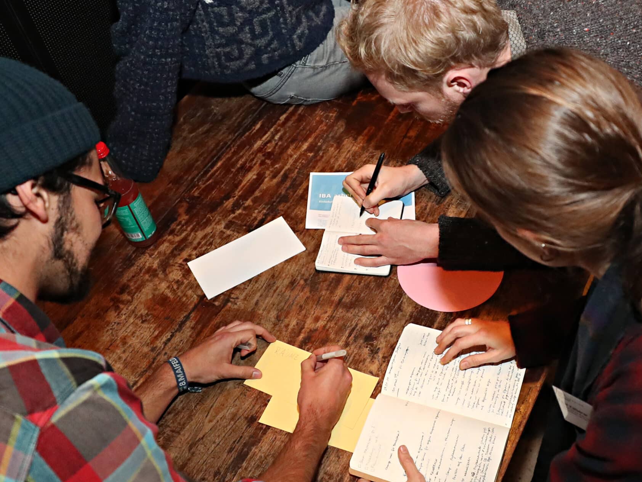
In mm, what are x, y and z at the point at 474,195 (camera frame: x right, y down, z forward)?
(245, -74, 956)

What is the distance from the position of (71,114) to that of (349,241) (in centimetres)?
78

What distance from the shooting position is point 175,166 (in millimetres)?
1912

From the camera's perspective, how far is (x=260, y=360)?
140 cm

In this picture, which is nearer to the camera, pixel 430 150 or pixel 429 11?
pixel 429 11

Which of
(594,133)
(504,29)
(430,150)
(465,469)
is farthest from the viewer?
(430,150)

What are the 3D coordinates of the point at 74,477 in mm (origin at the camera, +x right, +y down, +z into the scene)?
(-344, 329, 810)

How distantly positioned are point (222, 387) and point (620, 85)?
1.01 metres

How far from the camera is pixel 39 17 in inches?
74.2

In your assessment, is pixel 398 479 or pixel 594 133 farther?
pixel 398 479

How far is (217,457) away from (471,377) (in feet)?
1.90

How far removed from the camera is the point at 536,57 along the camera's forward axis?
92 cm

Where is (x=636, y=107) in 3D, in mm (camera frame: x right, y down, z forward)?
(466, -197, 888)

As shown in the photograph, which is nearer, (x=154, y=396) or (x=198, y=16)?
(x=154, y=396)

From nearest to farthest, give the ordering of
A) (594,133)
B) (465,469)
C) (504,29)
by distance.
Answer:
(594,133) → (465,469) → (504,29)

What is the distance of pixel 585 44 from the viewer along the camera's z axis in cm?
139

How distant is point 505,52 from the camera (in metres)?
1.48

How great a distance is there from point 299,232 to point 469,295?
0.49 metres

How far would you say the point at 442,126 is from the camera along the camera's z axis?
1860 mm

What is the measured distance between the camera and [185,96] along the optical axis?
2190 millimetres

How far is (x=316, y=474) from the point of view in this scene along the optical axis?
1.22 m

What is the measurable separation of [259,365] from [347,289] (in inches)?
11.6

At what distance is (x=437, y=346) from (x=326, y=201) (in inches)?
21.8
